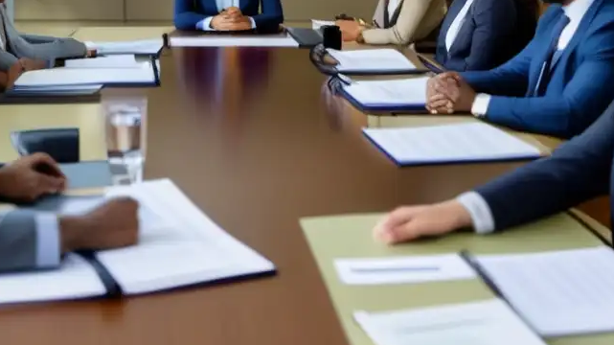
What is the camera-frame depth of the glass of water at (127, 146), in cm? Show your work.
Edge pixels: (124, 97), (124, 184)
Real span parallel to the image plane: about 15.1 cm
Span in pixels = 184 - 97 = 87 px
Focal length: about 1060 px
Depth = focal length * real span / span in pixels = 1060 * 15.1 / 87 = 184.0 cm
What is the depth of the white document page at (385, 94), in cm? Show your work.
Edge pixels: (345, 96), (426, 90)
Real span parallel to the image plane: about 21.5 cm
Span in pixels = sqrt((426 - 345)^2 + (96 - 90)^2) = 81 px
Depth = focal length * real span / span in pixels = 1060 * 21.5 / 81 = 281.4 cm
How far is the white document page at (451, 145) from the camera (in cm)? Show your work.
Edge pixels: (363, 129), (540, 155)
Real span parallel to the image plane: about 37.1 cm
Span in pixels = sqrt((540 - 363)^2 + (155 - 129)^2) = 179 px
Depth = focal length * real span / span in pixels = 1060 * 37.1 / 179 = 219.7 cm
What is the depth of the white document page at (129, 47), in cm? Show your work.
Edge pixels: (87, 49), (164, 43)
Real span parallel to the image plane: about 28.2 cm
Span in pixels = sqrt((164 - 87)^2 + (49 - 43)^2) = 77 px
Depth = focal length * real span / span in pixels = 1060 * 28.2 / 77 = 388.2 cm
